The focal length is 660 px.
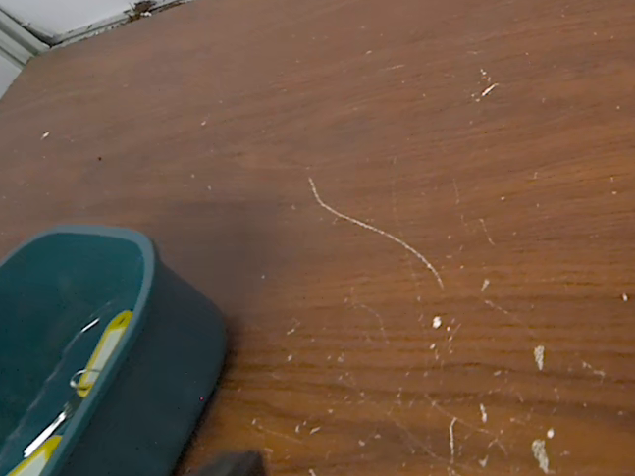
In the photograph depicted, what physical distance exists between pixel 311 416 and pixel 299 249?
0.333ft

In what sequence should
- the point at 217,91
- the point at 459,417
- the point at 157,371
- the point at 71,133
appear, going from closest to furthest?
the point at 459,417, the point at 157,371, the point at 217,91, the point at 71,133

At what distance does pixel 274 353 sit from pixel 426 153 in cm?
13.0

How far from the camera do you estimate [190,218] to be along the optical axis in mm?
523

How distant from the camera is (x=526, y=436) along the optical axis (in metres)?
0.27

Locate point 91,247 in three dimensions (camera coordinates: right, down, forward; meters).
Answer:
(-0.112, 0.001, 0.414)

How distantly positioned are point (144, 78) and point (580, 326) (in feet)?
1.81

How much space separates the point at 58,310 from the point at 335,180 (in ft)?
0.56

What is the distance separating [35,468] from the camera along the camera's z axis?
0.45m

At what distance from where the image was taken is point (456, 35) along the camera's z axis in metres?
0.43

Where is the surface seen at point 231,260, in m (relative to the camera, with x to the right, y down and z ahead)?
(-0.048, 0.011, 0.460)

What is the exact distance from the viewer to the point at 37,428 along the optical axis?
1.568ft

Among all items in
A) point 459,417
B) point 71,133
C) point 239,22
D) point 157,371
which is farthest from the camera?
point 71,133

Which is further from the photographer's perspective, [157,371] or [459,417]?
[157,371]

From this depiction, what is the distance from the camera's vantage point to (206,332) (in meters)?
0.39

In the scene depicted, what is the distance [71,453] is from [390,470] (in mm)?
131

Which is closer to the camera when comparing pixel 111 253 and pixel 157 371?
pixel 157 371

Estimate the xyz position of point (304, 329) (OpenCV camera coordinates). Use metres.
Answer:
(-0.002, 0.044, 0.382)

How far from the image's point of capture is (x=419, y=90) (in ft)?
1.39

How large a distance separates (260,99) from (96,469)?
28.6 centimetres

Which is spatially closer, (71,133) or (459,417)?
(459,417)

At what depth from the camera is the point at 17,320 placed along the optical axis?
464 millimetres

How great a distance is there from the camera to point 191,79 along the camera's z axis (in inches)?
25.49
